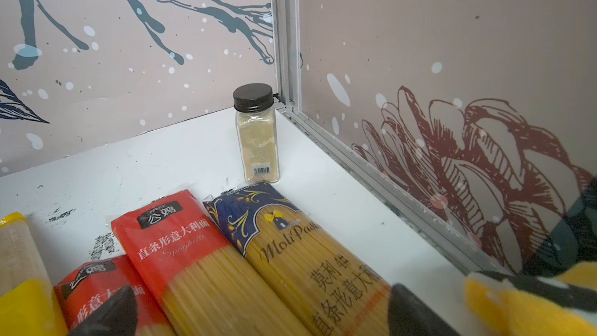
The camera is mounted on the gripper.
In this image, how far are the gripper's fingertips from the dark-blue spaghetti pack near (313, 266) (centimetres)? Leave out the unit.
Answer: 10.4
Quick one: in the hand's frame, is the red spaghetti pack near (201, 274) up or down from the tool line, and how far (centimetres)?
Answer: down 7.1
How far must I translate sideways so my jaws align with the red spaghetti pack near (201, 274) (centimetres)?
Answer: left 4.7
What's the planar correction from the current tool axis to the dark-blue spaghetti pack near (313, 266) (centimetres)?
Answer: right 3.7, then down 6.6
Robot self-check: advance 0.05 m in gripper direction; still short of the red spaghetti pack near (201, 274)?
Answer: Yes.
